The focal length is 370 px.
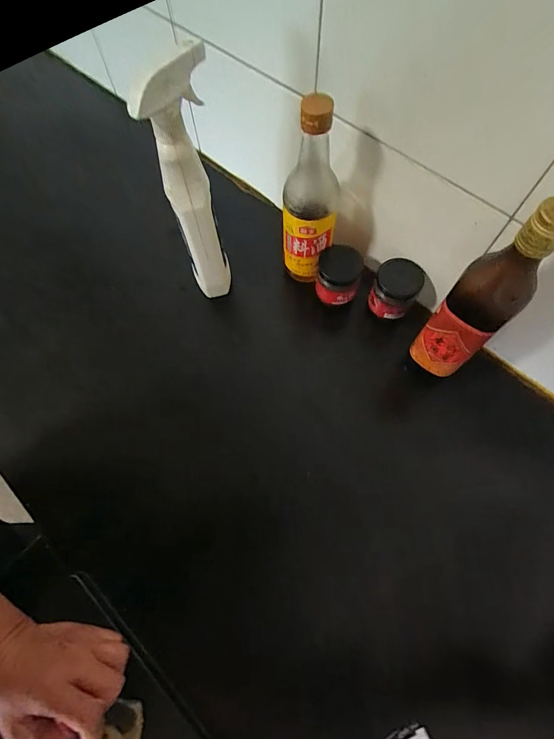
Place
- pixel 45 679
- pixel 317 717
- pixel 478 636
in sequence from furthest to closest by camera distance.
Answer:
1. pixel 478 636
2. pixel 317 717
3. pixel 45 679

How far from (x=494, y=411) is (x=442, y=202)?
306mm

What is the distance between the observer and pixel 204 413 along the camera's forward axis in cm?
57.0

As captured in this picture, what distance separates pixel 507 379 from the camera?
1.728 ft

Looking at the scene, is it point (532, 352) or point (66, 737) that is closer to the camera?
point (66, 737)

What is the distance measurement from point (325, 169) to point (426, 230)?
13.8 centimetres

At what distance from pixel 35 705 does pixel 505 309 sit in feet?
1.745

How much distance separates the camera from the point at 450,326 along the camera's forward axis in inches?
15.00

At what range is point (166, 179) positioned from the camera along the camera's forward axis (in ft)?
1.304

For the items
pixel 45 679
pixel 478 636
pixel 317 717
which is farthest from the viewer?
pixel 478 636

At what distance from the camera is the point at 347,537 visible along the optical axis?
52.6 centimetres

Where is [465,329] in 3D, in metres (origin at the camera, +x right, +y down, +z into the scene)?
(0.189, -0.040, 0.370)

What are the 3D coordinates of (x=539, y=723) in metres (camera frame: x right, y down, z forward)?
(0.274, 0.370, 0.384)

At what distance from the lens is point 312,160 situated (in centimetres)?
39.7

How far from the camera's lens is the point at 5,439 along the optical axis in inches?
19.24

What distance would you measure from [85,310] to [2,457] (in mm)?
237

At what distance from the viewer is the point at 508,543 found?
0.479 meters

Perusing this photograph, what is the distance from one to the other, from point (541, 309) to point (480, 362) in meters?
0.138

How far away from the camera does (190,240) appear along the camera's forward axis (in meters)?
0.458

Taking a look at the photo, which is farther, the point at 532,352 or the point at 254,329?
the point at 254,329

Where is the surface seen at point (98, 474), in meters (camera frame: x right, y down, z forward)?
(-0.248, 0.145, 0.510)

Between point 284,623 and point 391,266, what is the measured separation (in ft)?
1.601
